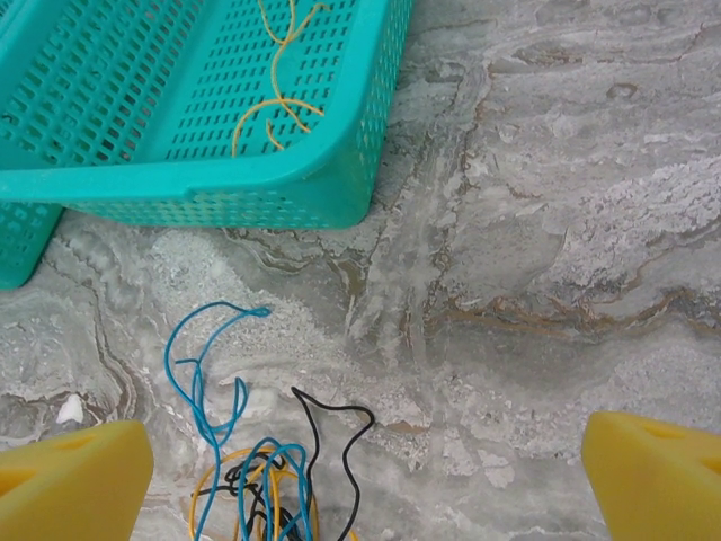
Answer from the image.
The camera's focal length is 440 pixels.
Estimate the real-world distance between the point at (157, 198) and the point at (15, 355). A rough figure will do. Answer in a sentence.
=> A straight line from the point at (157, 198) to the point at (15, 355) would be 23 centimeters long.
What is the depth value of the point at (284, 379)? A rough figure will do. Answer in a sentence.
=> Seen from the camera, the point at (284, 379) lies at a depth of 23 centimeters.
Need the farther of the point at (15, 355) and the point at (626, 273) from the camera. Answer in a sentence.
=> Comparing the point at (626, 273) and the point at (15, 355), the more distant object is the point at (15, 355).
